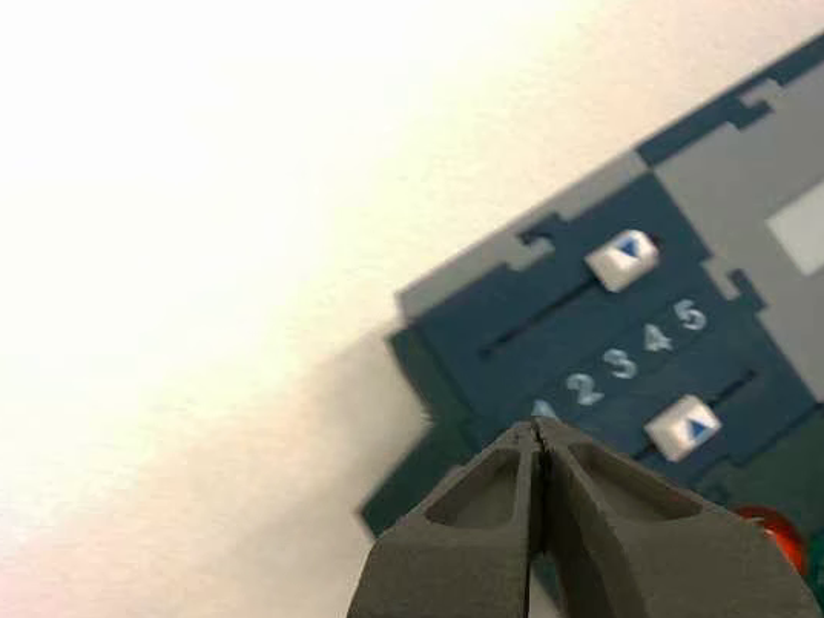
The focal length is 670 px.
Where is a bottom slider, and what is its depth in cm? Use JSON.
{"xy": [683, 430], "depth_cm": 20.5}
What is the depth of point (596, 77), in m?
0.246
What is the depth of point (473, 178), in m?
0.234
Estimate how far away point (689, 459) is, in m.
0.216
